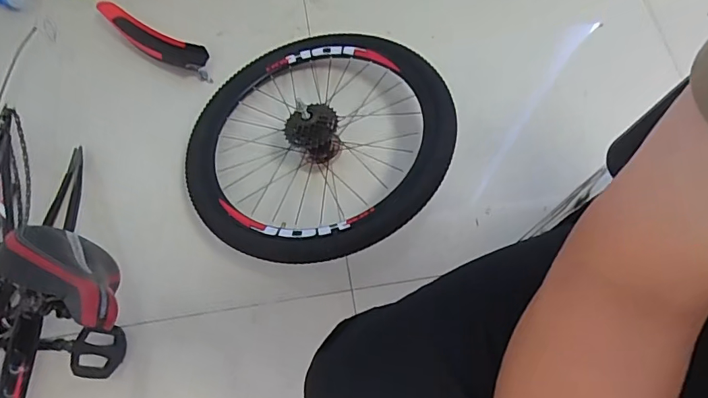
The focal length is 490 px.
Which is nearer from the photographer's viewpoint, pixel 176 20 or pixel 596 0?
pixel 176 20

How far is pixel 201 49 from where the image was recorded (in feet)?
3.390

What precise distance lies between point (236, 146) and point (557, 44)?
1.173 m

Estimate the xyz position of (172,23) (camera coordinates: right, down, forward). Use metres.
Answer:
(-0.384, -0.371, 1.026)

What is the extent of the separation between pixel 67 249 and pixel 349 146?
491 mm

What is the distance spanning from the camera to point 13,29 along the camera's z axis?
1.058 m

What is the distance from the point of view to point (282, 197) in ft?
3.332

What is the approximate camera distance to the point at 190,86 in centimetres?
105.3

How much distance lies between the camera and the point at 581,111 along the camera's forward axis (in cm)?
137.9

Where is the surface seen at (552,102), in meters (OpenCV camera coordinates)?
(0.556, -0.269, 1.386)

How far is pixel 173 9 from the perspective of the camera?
1.010 metres

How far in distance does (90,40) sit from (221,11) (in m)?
0.296

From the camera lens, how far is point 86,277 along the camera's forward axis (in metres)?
0.574

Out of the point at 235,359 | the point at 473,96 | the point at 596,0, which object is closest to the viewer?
the point at 235,359

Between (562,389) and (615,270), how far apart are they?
0.265ft

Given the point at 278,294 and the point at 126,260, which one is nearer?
the point at 278,294

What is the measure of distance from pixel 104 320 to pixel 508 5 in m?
1.319

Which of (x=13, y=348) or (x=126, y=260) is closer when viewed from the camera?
(x=13, y=348)

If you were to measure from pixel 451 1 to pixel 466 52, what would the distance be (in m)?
0.263

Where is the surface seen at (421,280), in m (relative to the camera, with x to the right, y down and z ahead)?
(0.130, 0.159, 0.943)

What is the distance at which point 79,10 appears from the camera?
1.029 m

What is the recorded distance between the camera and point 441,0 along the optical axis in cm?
138.0

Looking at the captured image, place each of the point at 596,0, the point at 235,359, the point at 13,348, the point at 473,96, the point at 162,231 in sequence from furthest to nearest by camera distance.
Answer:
the point at 473,96, the point at 596,0, the point at 162,231, the point at 235,359, the point at 13,348
